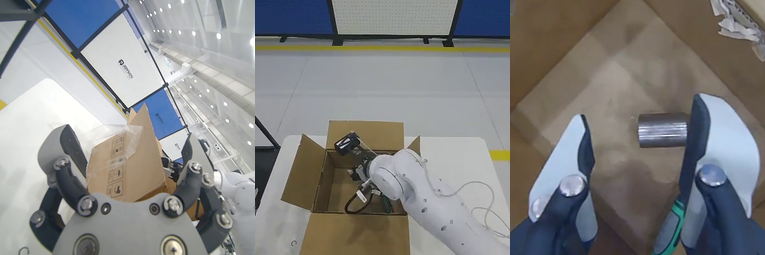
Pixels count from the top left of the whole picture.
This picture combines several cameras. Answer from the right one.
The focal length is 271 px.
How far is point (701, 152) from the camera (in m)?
0.09
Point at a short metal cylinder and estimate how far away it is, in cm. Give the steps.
Pixel: (663, 130)
Endpoints: (663, 113), (664, 147)
Size in pixels = sqrt((664 - 663)^2 + (147 - 113)^2) = 34 px
Actual size: about 3.7 cm
Distance = focal length * actual size / size in pixels = 271 * 3.7 / 34 = 29.5 cm
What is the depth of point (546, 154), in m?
0.33
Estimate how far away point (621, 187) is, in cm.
32.4
